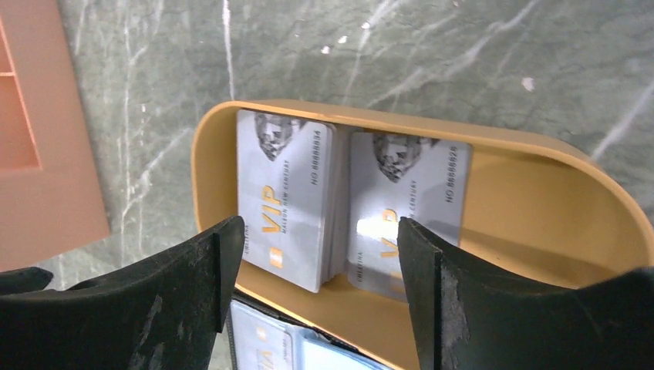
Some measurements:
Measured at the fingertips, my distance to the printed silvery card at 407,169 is 4.7 cm.
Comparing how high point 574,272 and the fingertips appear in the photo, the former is lower.
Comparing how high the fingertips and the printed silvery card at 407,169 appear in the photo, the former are lower.
